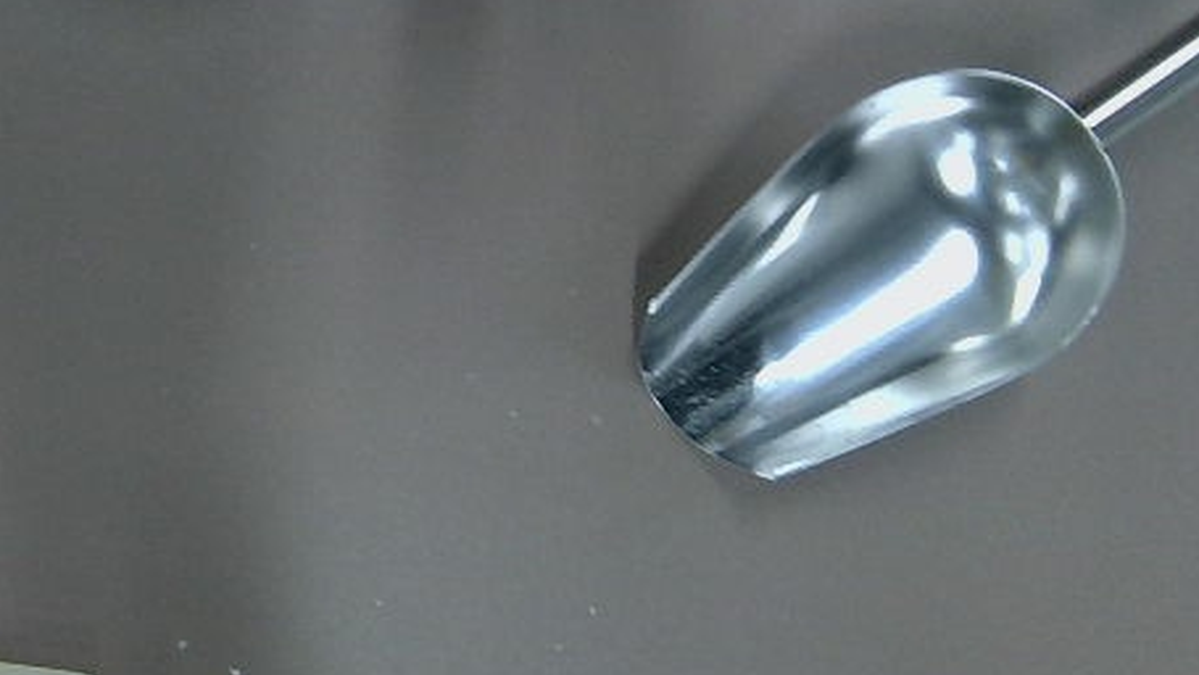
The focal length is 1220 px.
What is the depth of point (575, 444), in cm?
40.0
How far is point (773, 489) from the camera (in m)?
0.40
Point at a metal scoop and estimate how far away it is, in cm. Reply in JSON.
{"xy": [931, 249], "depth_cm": 37.9}
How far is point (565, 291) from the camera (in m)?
0.40
